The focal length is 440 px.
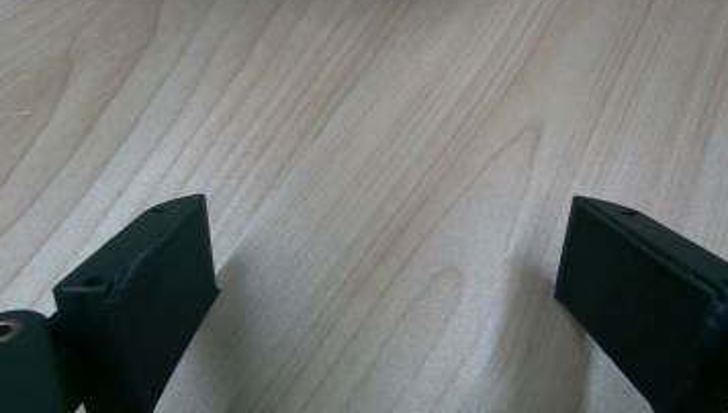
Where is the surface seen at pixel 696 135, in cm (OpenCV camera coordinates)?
(9.1, -1.9, 12.4)

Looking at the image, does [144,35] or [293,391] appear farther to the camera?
[144,35]

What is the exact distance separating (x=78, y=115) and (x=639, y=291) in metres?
0.139

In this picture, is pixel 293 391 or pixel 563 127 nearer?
pixel 293 391

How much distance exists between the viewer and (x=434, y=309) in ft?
0.327

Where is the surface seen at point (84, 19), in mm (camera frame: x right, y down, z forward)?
(-88, -59, 137)

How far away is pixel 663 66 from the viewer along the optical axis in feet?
0.445

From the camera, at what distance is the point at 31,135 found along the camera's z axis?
11.7cm

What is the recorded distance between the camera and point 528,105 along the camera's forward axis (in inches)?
5.01

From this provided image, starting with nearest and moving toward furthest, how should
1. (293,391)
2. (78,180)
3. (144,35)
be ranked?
(293,391)
(78,180)
(144,35)

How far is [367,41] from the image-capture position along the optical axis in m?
0.136

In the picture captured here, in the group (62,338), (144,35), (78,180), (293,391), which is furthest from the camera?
(144,35)

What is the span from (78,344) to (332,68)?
0.097 meters

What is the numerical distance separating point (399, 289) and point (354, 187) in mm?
29

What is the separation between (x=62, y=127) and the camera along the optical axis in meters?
0.118

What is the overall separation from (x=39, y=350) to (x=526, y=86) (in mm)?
128

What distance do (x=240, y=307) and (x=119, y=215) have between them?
0.130ft

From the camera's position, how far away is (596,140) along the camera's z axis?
12.2 cm

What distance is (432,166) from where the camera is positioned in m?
0.117

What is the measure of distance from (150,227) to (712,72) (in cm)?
15.9

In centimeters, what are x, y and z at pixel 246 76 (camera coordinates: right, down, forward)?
(-3.4, -3.8, 12.8)

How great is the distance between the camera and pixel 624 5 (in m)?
0.148

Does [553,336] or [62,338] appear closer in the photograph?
[62,338]
